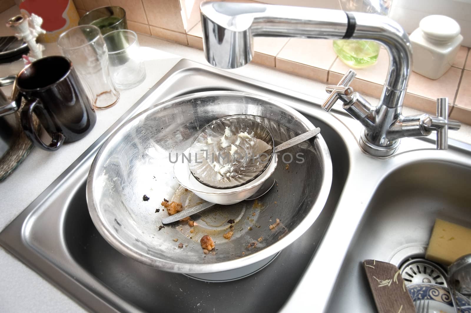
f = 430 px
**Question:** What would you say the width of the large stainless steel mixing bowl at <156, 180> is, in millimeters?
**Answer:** 337

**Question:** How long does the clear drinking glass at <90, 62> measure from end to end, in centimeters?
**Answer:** 14.4

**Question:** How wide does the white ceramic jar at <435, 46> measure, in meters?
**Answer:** 0.094

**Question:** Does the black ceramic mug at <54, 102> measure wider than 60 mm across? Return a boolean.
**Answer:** true

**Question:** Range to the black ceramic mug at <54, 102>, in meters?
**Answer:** 0.595

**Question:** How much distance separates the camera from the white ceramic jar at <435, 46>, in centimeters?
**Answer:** 63.6

